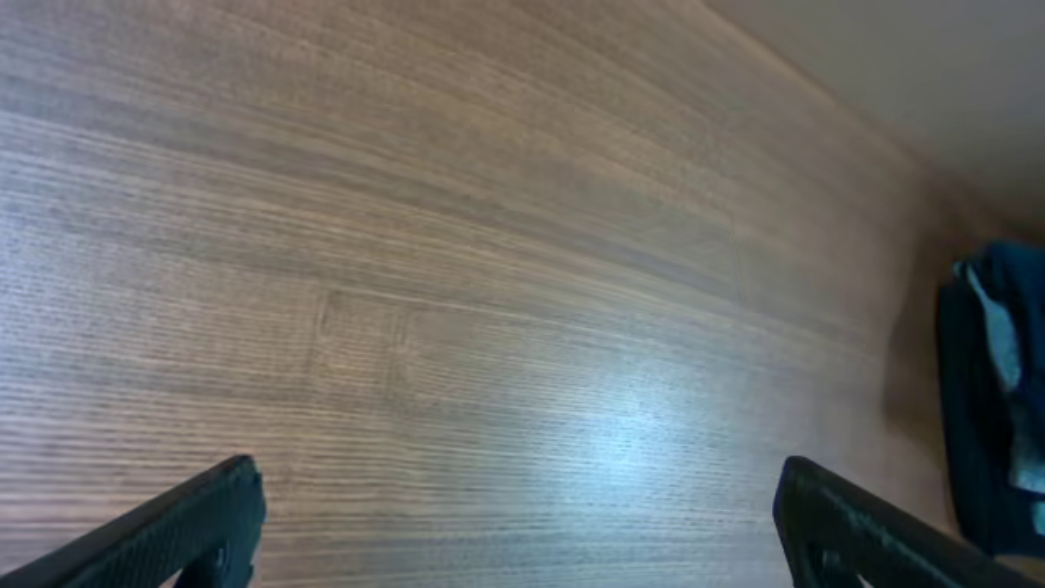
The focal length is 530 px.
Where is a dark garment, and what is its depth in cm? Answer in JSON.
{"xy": [991, 505], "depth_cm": 48.0}
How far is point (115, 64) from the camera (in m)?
0.20
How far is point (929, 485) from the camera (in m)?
0.48
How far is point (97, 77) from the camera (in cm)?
19.8
